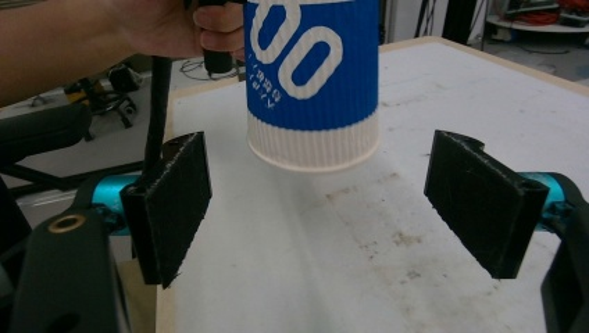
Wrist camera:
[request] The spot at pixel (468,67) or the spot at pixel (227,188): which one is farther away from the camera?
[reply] The spot at pixel (468,67).
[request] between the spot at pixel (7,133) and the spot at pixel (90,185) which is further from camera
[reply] The spot at pixel (7,133).
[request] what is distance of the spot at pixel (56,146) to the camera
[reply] 0.347 metres.
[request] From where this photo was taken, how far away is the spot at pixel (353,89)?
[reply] 0.132 metres.
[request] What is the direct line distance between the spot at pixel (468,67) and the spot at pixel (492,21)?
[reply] 2.573 metres.
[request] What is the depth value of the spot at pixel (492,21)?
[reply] 2.438 metres.
